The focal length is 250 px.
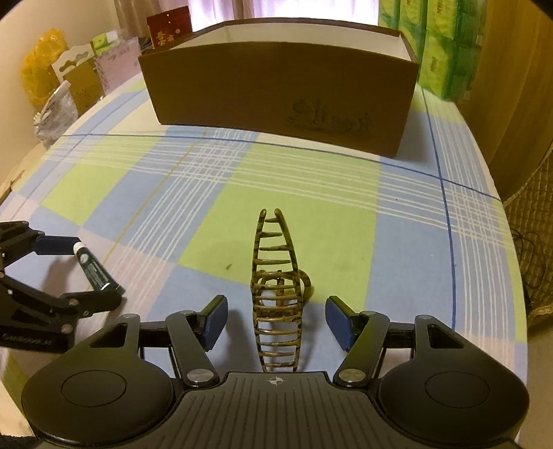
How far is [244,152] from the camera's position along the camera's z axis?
28.6cm

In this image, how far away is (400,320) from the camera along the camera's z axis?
0.537 feet

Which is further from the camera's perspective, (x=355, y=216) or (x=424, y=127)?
(x=424, y=127)

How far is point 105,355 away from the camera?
57 mm

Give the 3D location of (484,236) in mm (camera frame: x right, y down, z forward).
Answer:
(211, -4, 199)

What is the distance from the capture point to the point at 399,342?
0.272ft

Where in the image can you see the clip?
(277, 294)

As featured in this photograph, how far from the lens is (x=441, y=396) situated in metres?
0.043

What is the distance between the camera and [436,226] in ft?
0.691

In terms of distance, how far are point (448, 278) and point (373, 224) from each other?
8.3 cm

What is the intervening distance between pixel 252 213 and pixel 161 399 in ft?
0.637

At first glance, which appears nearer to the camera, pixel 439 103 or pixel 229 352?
pixel 229 352

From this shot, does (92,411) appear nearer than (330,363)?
Yes

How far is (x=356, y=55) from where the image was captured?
0.186 m

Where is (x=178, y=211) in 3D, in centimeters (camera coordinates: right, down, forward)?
(-9.5, -2.8, 23.9)

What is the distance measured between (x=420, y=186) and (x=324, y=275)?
15.2cm

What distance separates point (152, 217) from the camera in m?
0.236

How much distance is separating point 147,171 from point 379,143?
27.5 cm
